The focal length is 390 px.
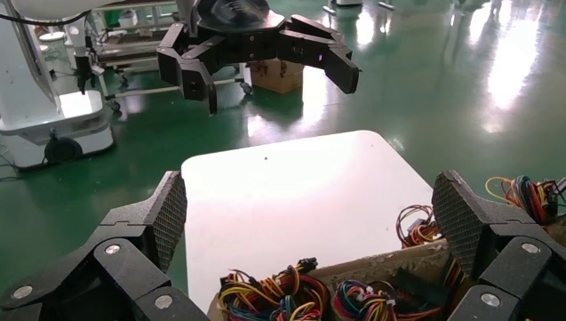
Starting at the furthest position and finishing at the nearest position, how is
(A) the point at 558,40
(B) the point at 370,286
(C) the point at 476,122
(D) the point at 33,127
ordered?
(A) the point at 558,40, (C) the point at 476,122, (D) the point at 33,127, (B) the point at 370,286

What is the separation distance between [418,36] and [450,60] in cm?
73.5

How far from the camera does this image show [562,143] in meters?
2.367

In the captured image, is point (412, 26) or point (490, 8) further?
point (490, 8)

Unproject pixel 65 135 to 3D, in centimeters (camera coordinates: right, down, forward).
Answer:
(-126.5, -14.4, 223.4)

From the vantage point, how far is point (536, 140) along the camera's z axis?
2398 millimetres

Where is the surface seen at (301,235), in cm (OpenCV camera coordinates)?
(3.7, 14.9, 77.4)

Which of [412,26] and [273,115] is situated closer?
[273,115]

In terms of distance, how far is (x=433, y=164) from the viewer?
7.230 ft

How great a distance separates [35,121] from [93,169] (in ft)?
1.274

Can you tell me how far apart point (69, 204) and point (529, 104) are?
3075mm

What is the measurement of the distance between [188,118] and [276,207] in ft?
6.640

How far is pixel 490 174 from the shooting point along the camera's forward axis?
6.953 feet

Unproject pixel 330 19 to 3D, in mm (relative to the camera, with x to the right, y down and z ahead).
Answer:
(605, -1783, 4887)

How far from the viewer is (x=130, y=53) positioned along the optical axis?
2.833 metres

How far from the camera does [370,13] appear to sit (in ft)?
16.587

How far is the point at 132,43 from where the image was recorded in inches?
116.18

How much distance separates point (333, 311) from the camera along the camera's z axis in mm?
349

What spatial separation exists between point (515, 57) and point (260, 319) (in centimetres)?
413.1

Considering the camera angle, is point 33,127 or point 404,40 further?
point 404,40

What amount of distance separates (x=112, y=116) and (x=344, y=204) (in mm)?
2403

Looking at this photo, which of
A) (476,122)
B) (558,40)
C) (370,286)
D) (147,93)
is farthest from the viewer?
(558,40)

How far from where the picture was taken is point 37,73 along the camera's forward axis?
1997 mm
